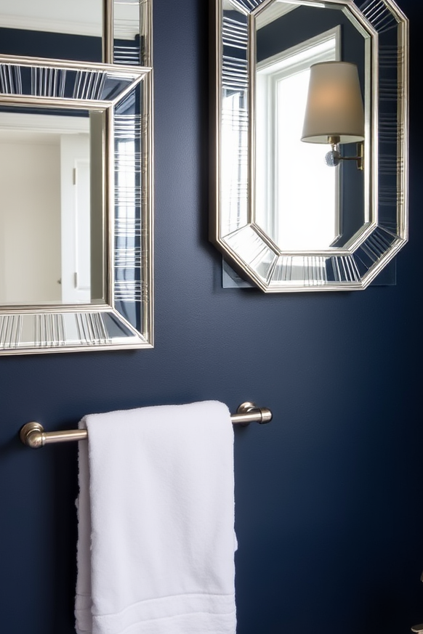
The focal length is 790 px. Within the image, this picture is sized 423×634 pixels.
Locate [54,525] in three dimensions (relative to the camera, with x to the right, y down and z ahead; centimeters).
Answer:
(-32, 42, 159)

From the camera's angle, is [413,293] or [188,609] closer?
[188,609]

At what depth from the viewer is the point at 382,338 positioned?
1.90 m

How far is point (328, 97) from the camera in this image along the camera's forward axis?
1.74 meters

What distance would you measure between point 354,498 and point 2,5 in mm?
1323

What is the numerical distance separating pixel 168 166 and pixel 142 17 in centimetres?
30

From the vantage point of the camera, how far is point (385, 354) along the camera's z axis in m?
1.91

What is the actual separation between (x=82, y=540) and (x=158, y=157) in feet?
2.60

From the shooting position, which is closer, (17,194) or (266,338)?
(17,194)

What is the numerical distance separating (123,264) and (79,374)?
0.24m

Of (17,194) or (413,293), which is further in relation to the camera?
(413,293)

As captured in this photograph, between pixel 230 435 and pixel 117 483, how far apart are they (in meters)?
0.26

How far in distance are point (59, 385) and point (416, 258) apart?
92 centimetres

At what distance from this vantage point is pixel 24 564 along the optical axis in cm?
157

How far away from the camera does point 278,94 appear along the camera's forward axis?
170cm

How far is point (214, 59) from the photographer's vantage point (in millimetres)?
1650

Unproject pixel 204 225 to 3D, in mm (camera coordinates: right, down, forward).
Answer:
(-15, -197, 1692)

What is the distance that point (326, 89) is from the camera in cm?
174

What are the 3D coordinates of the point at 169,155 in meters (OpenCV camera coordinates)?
(-0.09, -0.34, 1.65)

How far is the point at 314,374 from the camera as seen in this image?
1.83 meters

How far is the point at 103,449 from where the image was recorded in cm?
151
